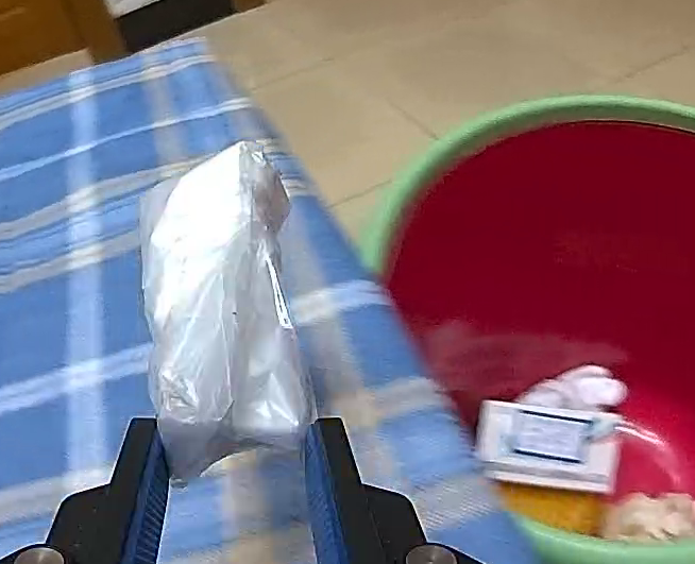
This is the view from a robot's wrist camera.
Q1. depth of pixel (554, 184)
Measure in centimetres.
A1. 34.1 centimetres

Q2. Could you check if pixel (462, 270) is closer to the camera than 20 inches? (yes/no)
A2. yes

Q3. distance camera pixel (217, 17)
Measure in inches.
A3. 71.4 inches

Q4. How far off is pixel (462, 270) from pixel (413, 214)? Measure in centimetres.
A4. 6.4 centimetres

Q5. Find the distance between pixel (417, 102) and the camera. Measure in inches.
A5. 52.9 inches

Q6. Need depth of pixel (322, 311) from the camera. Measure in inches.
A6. 8.9 inches

